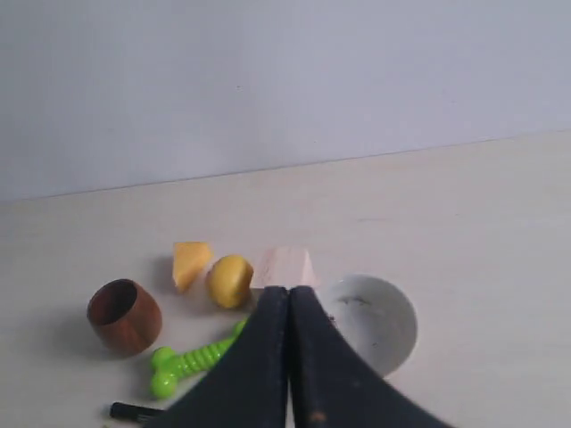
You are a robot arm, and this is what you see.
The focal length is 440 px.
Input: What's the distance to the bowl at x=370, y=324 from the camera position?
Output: 50.6 cm.
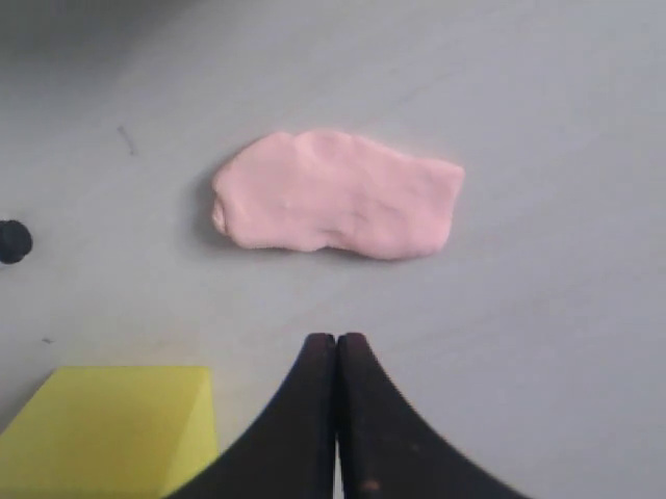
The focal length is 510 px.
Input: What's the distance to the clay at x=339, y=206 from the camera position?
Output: 17.2 cm.
